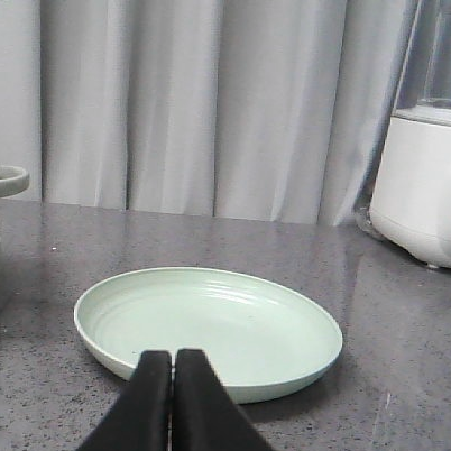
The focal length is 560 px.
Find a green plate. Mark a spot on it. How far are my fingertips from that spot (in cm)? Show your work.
Where the fingertips would meet: at (174, 391), depth ≈ 12.0 cm
Green plate: at (268, 339), depth ≈ 44.0 cm
Forward = object depth - fingertip depth = 44.0 - 12.0 = 32.0 cm
Right of the fingertips ≈ 7.4 cm
Down from the fingertips ≈ 3.9 cm
Distance = √(forward² + right² + down²) = √(32.0² + 7.4² + 3.9²) = 33.1 cm
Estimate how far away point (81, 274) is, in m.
0.56
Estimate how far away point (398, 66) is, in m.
0.75
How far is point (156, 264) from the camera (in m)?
0.61
